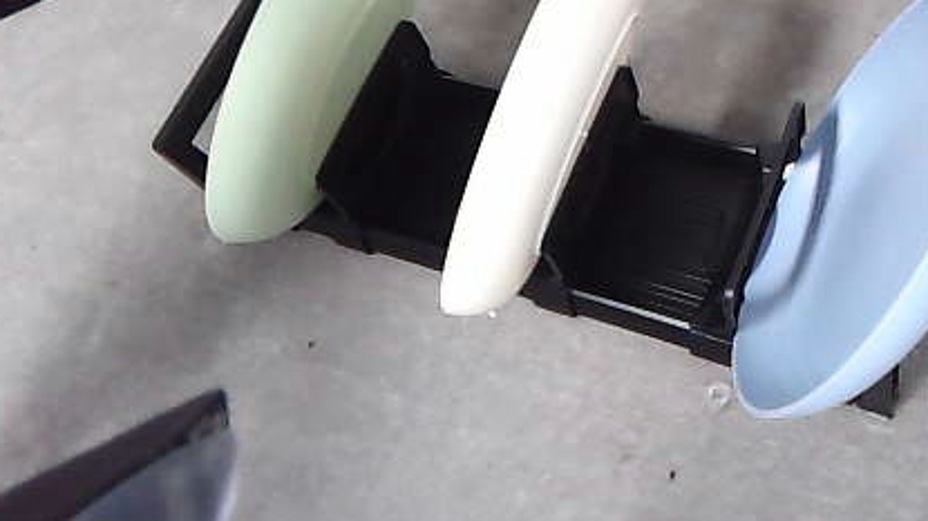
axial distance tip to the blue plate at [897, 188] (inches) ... 11.1
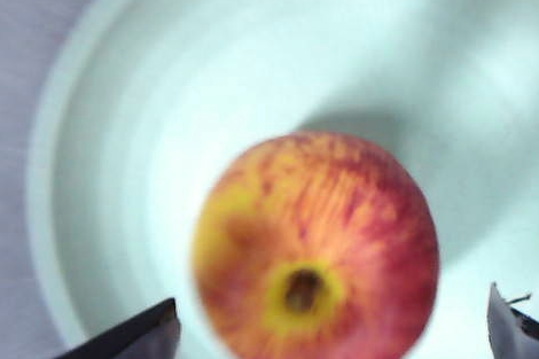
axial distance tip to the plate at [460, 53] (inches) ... 2.4
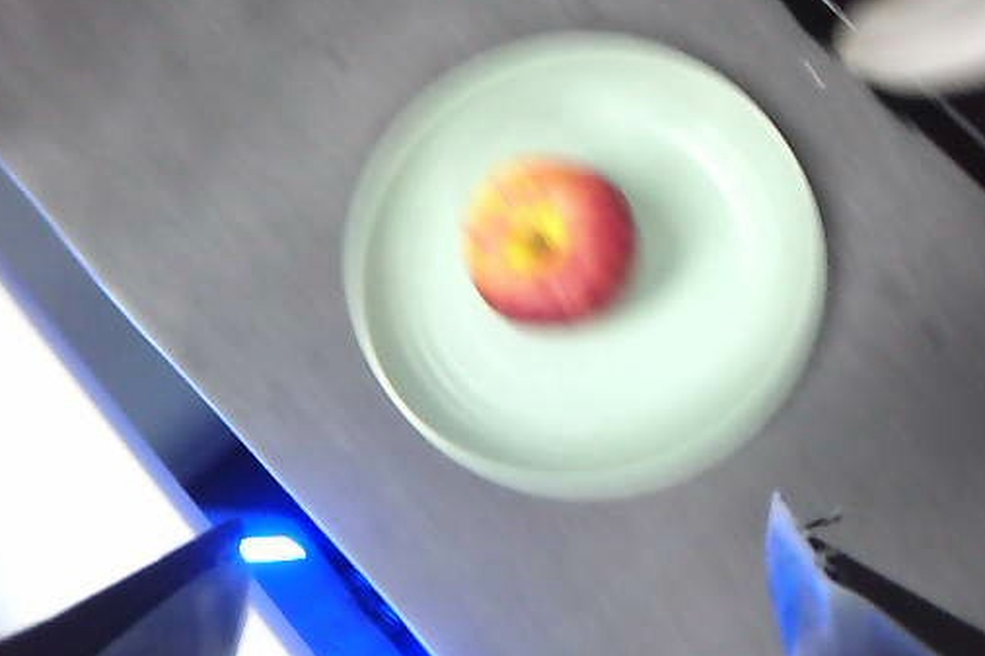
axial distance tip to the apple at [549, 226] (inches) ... 8.3
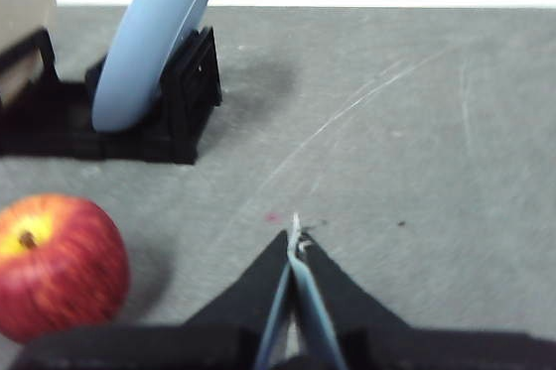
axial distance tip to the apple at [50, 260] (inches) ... 2.3
